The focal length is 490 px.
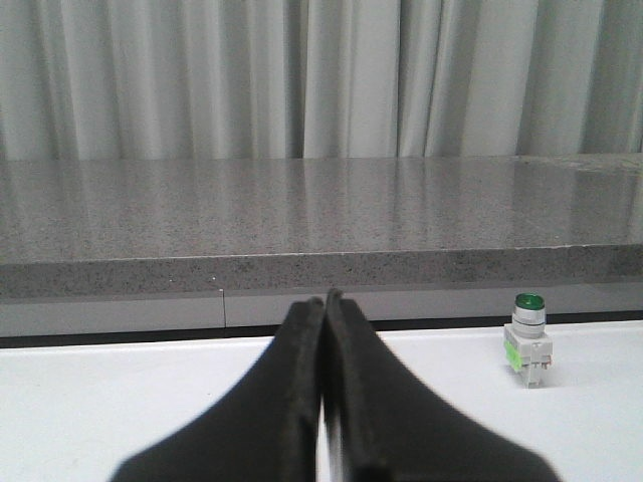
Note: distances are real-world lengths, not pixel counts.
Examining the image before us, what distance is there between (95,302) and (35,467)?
183 mm

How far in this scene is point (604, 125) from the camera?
120.2 cm

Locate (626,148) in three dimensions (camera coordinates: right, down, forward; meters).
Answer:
(0.740, -0.172, 1.210)

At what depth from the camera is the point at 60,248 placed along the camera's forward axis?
53.8 centimetres

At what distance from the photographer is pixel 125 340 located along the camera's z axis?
0.533 meters

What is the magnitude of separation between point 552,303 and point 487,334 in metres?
0.083

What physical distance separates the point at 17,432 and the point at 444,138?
1.010 meters

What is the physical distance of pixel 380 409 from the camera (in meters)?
0.070

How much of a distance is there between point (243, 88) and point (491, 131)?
23.17 inches

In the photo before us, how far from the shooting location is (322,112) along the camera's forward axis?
3.690 ft

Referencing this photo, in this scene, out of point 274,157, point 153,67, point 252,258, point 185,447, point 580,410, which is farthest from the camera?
point 274,157

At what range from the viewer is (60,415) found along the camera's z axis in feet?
1.367

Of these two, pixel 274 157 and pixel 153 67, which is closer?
pixel 153 67

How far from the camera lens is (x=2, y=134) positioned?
107.1 centimetres

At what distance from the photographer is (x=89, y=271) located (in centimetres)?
50.4

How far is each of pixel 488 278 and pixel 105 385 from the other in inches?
15.77

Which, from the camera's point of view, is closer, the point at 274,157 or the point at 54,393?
the point at 54,393

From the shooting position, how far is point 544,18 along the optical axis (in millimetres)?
1132

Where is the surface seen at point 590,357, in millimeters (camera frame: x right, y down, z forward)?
(269, 140, 500)

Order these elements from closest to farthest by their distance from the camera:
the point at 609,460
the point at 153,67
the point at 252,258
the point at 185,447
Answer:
1. the point at 185,447
2. the point at 609,460
3. the point at 252,258
4. the point at 153,67

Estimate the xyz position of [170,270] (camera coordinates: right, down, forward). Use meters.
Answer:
(-0.157, 0.054, 0.511)

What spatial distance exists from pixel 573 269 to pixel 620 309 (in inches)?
3.36

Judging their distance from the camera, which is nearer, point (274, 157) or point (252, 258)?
point (252, 258)
